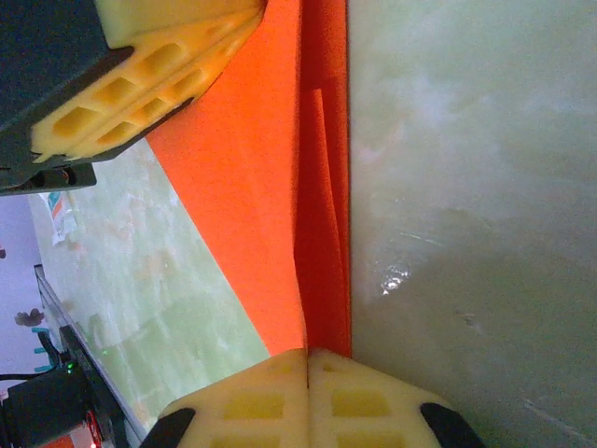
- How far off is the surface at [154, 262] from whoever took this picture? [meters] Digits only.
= 0.176
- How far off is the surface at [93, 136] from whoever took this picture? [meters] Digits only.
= 0.087
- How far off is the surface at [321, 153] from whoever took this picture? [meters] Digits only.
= 0.079
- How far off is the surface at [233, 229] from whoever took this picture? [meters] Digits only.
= 0.111
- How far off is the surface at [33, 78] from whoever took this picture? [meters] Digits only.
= 0.061
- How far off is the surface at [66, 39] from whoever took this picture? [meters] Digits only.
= 0.060
